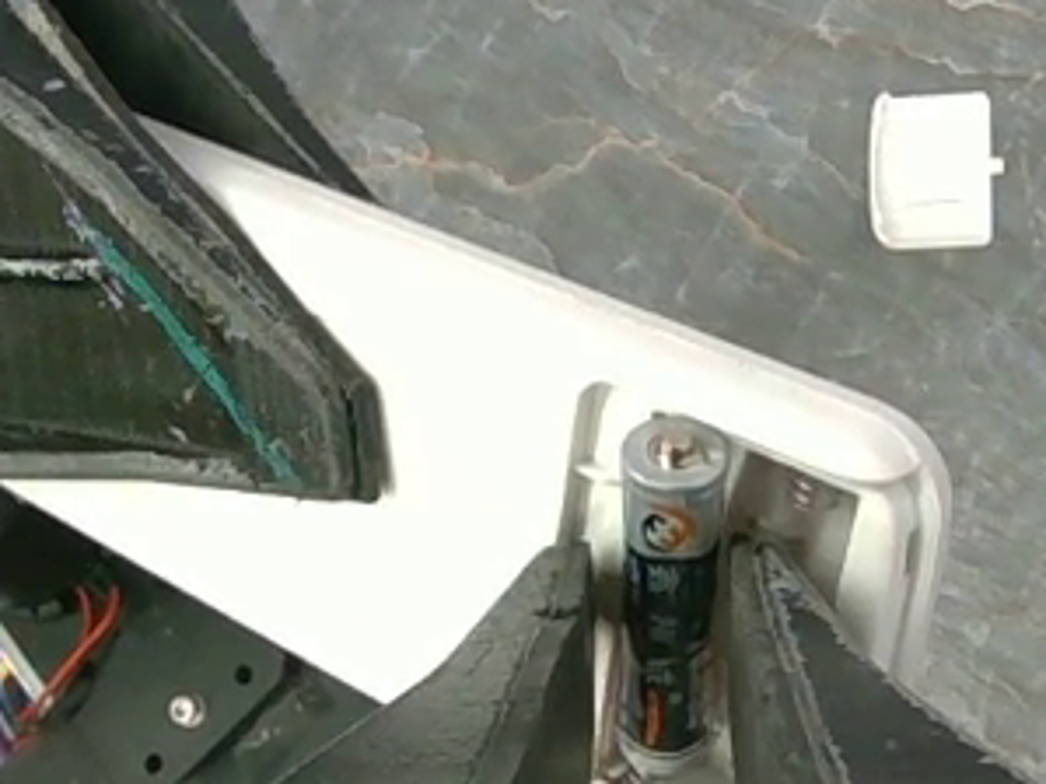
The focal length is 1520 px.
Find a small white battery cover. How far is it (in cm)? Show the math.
Pixel: (932, 173)
Opposite edges: (934, 96), (934, 250)
Apparent size = 250 − 96 = 154 px
Physical size ≈ 4.9 cm
Depth = focal length × physical size ÷ apparent size = 1520 × 4.9 ÷ 154 = 48.4 cm
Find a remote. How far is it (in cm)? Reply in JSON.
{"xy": [495, 348], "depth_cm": 14.9}
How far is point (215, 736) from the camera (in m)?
0.466
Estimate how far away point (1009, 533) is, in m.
0.432
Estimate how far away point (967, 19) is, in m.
0.472
